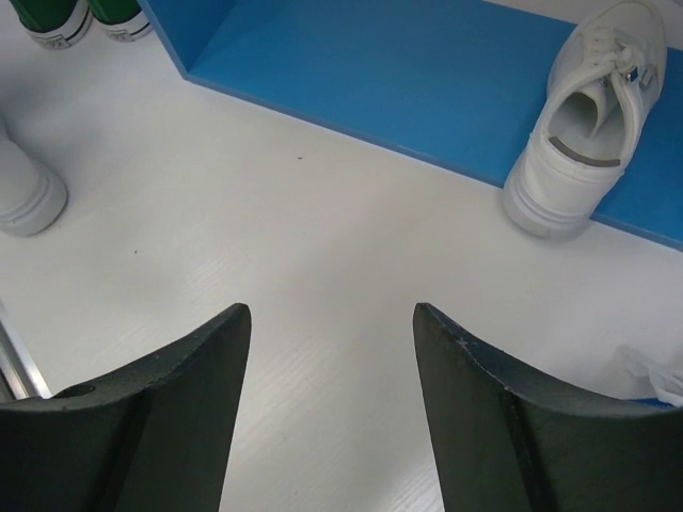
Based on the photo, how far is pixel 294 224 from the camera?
377 millimetres

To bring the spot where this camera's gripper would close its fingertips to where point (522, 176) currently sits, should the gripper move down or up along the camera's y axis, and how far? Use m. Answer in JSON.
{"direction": "up", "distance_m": 0.084}

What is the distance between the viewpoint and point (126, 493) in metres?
0.07

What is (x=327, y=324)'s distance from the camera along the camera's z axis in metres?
0.34

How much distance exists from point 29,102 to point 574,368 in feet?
1.95

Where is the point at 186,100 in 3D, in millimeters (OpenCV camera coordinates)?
(-162, -166, 434)

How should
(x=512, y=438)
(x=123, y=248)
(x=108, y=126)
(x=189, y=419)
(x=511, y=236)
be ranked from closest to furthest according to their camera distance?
(x=512, y=438) < (x=189, y=419) < (x=511, y=236) < (x=123, y=248) < (x=108, y=126)

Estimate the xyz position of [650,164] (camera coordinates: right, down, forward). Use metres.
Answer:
(0.268, -0.082, 0.358)

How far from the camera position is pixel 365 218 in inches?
14.69

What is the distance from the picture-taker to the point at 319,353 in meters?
0.34

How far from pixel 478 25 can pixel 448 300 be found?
0.958ft

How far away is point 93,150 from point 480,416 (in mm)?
463

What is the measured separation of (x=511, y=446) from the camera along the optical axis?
68mm

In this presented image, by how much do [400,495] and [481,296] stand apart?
0.16 metres

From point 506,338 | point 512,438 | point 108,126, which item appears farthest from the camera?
point 108,126

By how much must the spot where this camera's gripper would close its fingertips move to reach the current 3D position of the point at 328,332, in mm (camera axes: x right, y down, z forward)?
(-7, 39, 192)

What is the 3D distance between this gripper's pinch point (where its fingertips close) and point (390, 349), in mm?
196

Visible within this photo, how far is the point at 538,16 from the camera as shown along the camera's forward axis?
0.42 meters

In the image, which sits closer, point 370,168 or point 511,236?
point 511,236

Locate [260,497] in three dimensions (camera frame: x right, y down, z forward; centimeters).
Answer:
(-5.9, 17.5, 30.4)

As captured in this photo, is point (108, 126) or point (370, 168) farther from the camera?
point (108, 126)

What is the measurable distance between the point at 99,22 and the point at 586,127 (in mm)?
506

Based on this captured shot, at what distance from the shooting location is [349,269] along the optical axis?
358 mm

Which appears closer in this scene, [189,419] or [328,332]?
[189,419]

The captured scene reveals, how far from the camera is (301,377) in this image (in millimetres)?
331

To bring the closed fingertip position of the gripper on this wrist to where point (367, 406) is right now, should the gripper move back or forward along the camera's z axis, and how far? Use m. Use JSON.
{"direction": "forward", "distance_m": 0.171}

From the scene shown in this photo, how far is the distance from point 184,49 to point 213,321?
0.40 metres
